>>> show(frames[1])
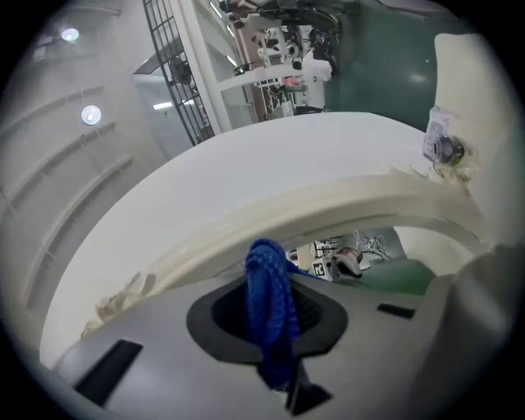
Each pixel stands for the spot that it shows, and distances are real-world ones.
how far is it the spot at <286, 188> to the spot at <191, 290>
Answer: 0.135 meters
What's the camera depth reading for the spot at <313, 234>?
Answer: 0.139 meters
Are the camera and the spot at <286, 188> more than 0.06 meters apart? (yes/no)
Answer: Yes
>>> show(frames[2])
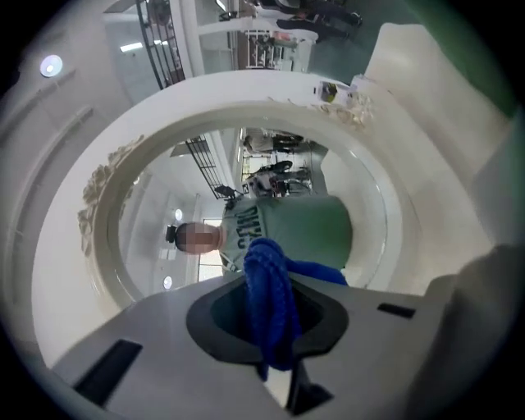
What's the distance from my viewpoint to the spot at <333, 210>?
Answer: 0.540 meters
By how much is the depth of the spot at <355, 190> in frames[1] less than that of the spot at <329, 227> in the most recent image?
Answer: 0.399 meters
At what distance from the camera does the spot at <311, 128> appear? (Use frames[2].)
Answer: 0.278 meters
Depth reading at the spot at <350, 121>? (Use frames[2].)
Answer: 0.269 meters
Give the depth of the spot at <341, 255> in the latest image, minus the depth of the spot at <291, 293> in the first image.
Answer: 0.433 meters
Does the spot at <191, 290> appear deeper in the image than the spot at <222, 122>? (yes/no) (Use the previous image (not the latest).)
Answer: No
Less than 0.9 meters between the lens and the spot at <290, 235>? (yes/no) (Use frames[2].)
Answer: Yes
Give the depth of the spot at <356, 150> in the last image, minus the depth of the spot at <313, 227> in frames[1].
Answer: 0.102 meters
